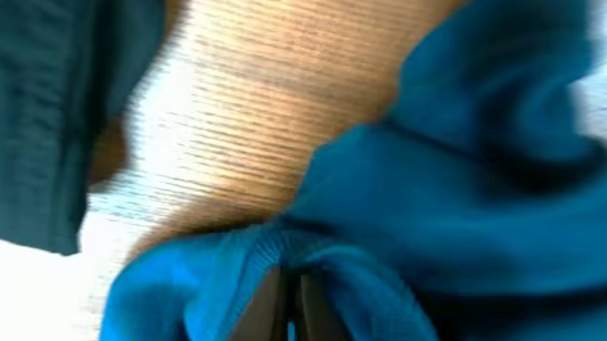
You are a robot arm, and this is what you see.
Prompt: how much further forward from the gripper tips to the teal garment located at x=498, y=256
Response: 1.3 cm.

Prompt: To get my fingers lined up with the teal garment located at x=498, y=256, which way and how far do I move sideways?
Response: 5.4 cm to the right.

